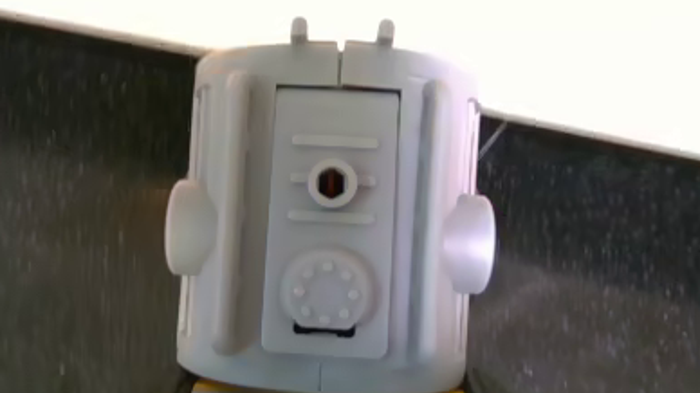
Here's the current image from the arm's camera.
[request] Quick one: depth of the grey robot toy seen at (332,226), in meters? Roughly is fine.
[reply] 0.08
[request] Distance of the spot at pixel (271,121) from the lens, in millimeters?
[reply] 80
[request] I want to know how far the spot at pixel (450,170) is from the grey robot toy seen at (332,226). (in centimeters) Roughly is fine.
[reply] 2
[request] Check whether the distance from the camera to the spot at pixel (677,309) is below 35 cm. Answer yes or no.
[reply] yes
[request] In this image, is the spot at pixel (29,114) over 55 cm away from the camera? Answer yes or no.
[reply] no
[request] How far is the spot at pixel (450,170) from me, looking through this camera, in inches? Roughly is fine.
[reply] 3
